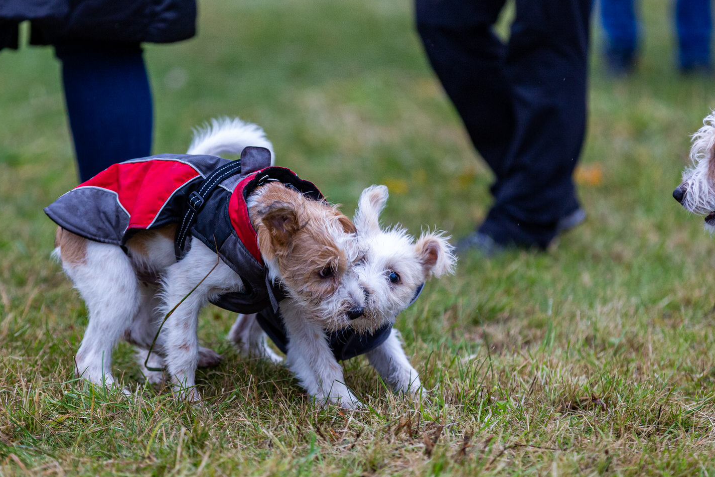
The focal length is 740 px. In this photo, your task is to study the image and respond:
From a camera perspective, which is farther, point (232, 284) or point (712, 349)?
point (712, 349)

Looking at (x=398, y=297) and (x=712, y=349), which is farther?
(x=712, y=349)

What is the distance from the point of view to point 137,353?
9.43ft

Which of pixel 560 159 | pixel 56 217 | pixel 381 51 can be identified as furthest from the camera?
pixel 381 51

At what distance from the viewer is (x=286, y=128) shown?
6391 mm

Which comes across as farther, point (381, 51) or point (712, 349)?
point (381, 51)

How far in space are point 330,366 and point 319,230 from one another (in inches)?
18.6

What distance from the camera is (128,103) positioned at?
10.8 feet

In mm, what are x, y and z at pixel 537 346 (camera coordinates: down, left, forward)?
(437, -731, 2994)

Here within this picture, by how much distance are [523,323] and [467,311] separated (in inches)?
10.1

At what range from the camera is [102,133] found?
3264 mm

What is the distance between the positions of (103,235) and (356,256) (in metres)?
0.87

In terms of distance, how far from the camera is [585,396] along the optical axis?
8.03 ft

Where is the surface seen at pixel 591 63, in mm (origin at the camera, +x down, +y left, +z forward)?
(-2117, -2830, 8892)

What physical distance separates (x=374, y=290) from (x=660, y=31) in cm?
995

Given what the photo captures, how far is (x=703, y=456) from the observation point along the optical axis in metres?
2.07

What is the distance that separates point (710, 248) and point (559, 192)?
1.01 m

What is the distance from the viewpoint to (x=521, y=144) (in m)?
4.00

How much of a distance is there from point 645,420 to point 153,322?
1765 millimetres

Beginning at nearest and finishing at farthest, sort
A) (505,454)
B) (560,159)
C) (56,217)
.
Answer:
1. (505,454)
2. (56,217)
3. (560,159)

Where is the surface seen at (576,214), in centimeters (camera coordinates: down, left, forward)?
(-14, -128, 430)

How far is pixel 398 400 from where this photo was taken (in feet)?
7.86

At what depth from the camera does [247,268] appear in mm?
2272
